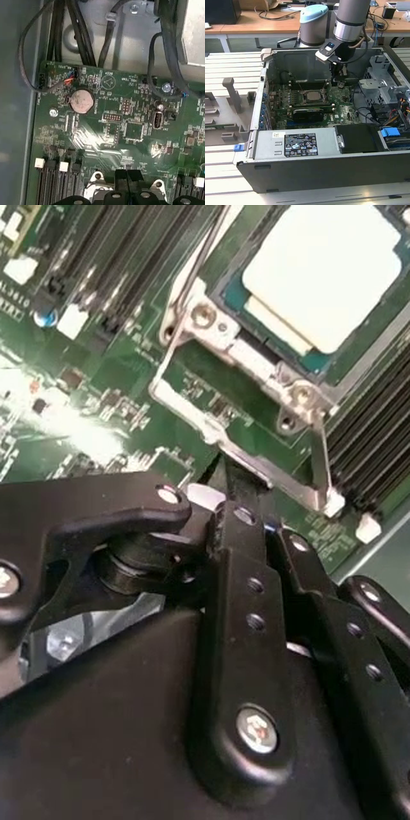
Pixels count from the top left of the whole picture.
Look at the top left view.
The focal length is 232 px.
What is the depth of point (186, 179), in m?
0.194
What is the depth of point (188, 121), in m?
0.207
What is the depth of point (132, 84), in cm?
20.4
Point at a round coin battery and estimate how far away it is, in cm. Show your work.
Position in the image: (82, 101)
Opposite edges: (73, 92), (90, 109)
Size in pixels = √((90 - 73)² + (109 - 92)²) = 24 px
Physical size ≈ 2.0 cm
Distance = focal length × physical size / size in pixels = 232 × 2.0 / 24 = 19.3 cm
